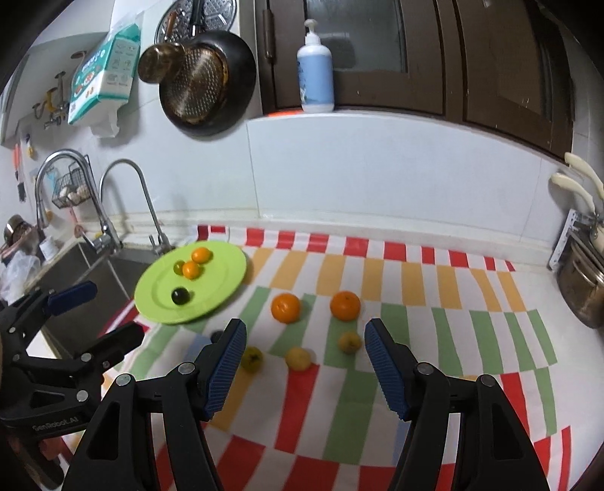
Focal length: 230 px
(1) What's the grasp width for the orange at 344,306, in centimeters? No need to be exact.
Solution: about 4 cm
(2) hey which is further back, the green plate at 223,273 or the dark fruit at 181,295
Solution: the green plate
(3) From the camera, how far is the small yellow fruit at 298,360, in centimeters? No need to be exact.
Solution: about 24 cm
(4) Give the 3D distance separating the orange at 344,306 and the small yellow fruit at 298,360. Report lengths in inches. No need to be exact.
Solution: about 4 in
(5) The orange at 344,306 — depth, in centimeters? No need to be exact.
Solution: about 29 cm
